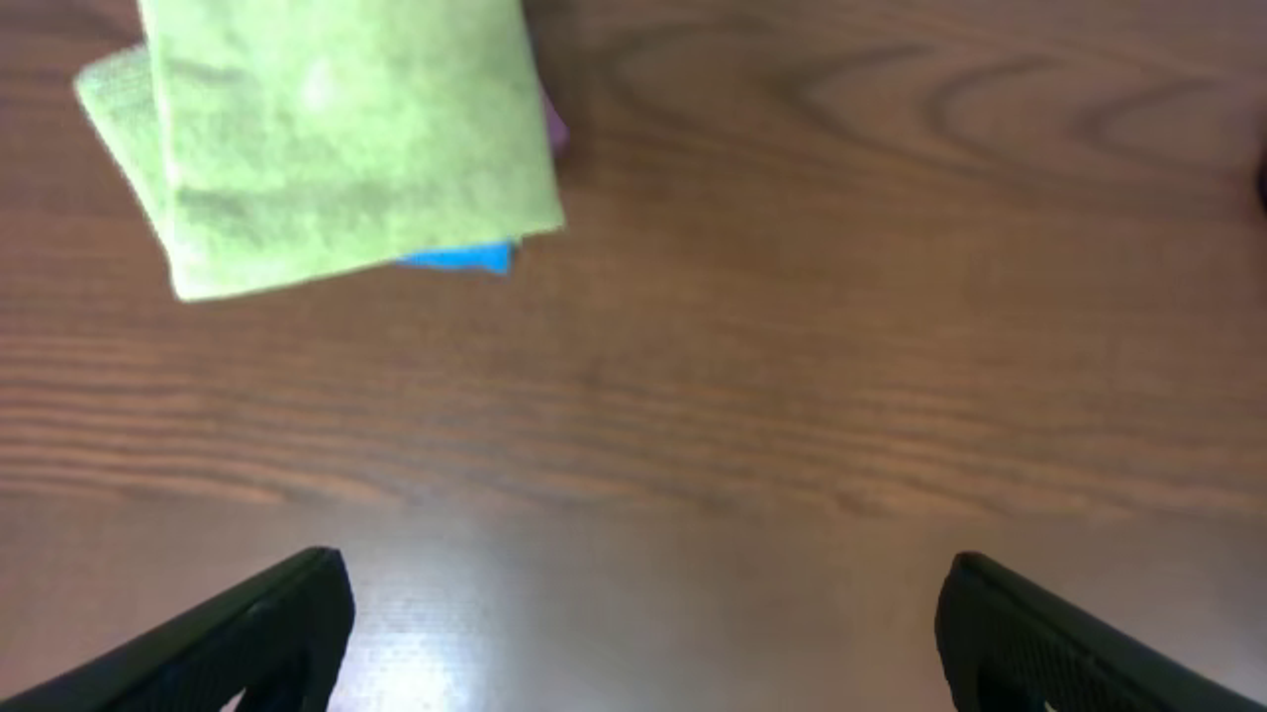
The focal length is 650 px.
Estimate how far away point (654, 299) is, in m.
0.37
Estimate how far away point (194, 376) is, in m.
0.33
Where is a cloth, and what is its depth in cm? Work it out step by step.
Pixel: (353, 147)
Edge pixels: (161, 153), (535, 83)
Size in the image = √((535 − 161)² + (153 − 83)²) = 380 px
Physical size ≈ 14.8 cm
Depth = focal length × physical size / size in the image = 650 × 14.8 / 380 = 25.3 cm
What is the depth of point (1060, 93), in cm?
40.7
